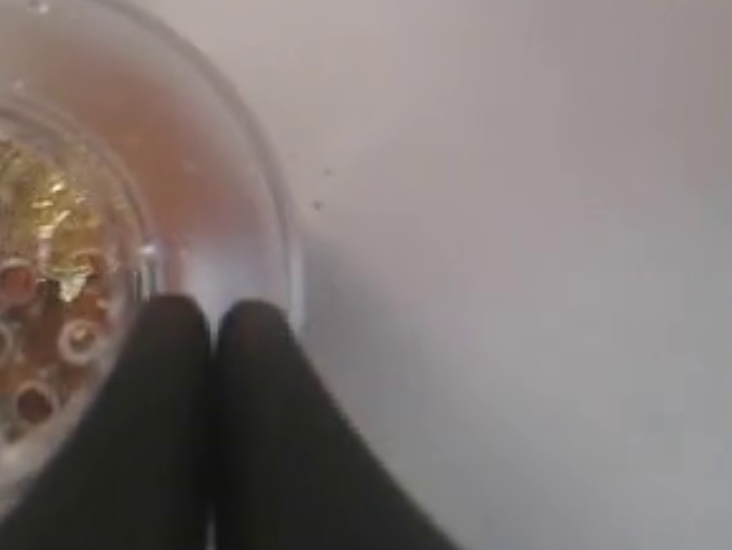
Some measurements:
Operator: Can you tell how far the point at x=401, y=110 is from the camera, in cm? Digits only.
Robot: 33.6
Operator: Distance of the point at x=682, y=102 from the lens, in cm? Digits only.
Robot: 34.1
Operator: the point at x=353, y=198 further from lens than the point at x=338, y=546
Reply YES or NO.
Robot: YES
Operator: Tell me how far it is between the point at x=272, y=39 and the point at x=611, y=125. Give it in cm. Digits only.
Robot: 9.2
Operator: The point at x=611, y=125 — depth, in cm? Digits only.
Robot: 34.0
Operator: need distance the point at x=353, y=198 to the point at x=401, y=110
Give it in cm. Digits only.
Robot: 2.7
Operator: What's the z-distance of the point at x=434, y=307 from the camera, in cm? Digits only.
Robot: 33.7
Operator: Find the real distance, not the image one, between the point at x=682, y=102 and the point at x=338, y=546. Give it in cm. Digits only.
Robot: 28.1
